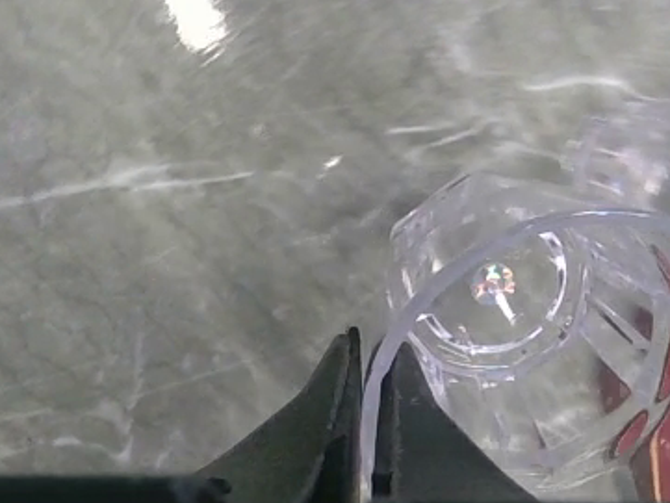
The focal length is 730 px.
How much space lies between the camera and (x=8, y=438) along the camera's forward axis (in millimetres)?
234

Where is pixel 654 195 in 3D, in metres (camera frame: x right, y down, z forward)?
(0.133, -0.023, 0.292)

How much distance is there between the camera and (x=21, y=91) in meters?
0.212

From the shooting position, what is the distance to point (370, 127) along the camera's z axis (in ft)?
0.807

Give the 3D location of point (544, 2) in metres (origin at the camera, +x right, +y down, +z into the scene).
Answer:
(0.075, -0.089, 0.255)

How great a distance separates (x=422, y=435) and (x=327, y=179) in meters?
0.162

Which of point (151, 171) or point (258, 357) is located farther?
point (258, 357)

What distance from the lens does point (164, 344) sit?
24.2 cm

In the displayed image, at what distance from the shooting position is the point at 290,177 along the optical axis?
0.241m

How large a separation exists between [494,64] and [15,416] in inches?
7.70

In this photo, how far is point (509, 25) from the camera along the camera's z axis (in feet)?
0.829

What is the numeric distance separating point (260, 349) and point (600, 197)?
146mm

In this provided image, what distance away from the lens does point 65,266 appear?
0.227 meters

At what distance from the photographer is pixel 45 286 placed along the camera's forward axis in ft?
0.743

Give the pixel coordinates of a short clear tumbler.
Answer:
(561, 348)

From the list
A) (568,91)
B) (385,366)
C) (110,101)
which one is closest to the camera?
(385,366)

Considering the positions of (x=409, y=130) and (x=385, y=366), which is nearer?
(x=385, y=366)

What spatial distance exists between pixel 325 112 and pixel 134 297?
85mm
